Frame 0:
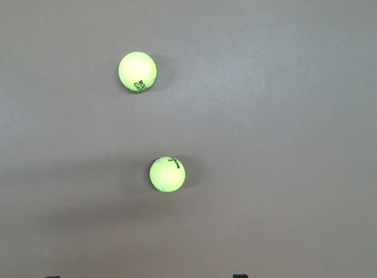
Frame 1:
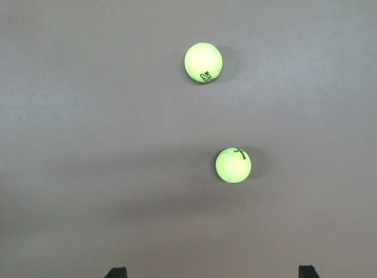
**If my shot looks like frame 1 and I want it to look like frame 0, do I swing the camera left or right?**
right

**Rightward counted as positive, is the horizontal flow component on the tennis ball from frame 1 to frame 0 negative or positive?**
negative

